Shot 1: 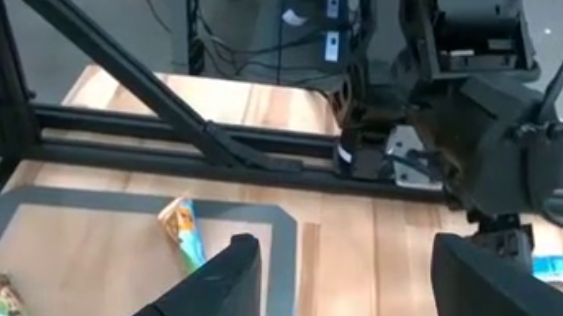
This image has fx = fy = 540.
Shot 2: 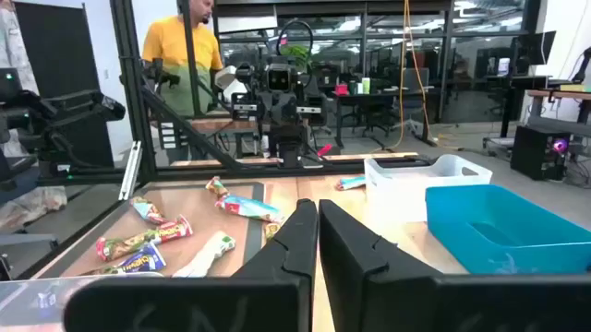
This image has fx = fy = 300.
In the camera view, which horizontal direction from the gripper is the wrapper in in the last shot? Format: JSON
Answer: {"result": "left"}
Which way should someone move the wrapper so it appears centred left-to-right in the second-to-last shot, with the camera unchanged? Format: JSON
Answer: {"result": "right"}
